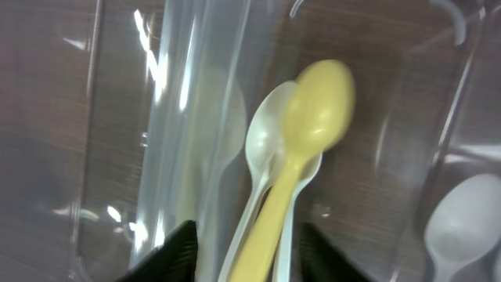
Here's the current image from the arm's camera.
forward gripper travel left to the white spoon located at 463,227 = 5.0 cm.
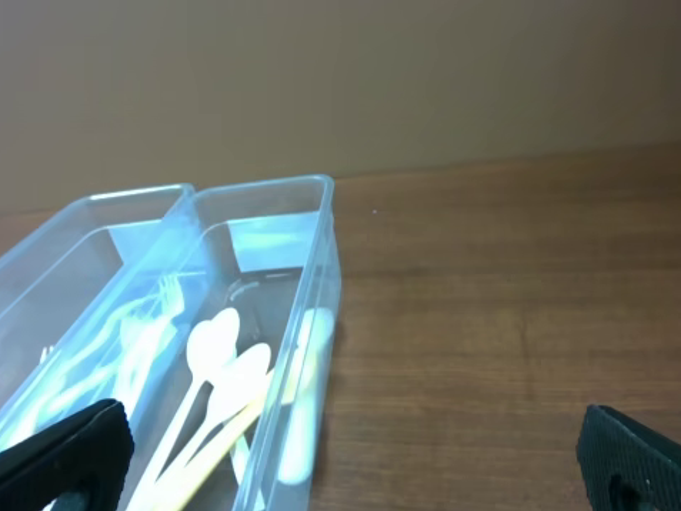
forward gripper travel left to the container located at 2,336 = 23.4 cm.
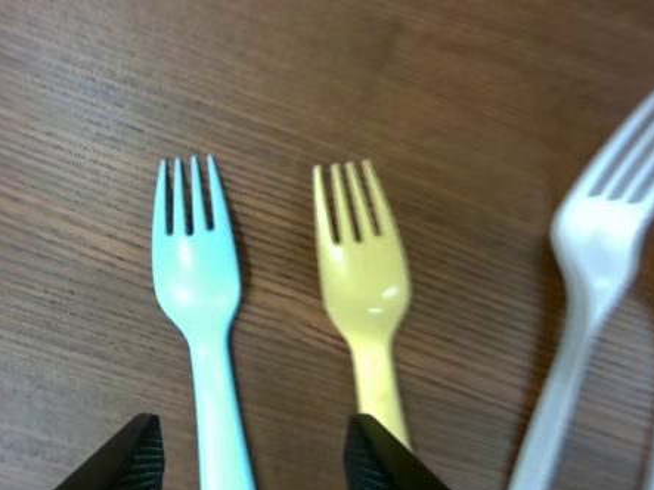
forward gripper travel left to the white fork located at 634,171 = 7.2 cm.
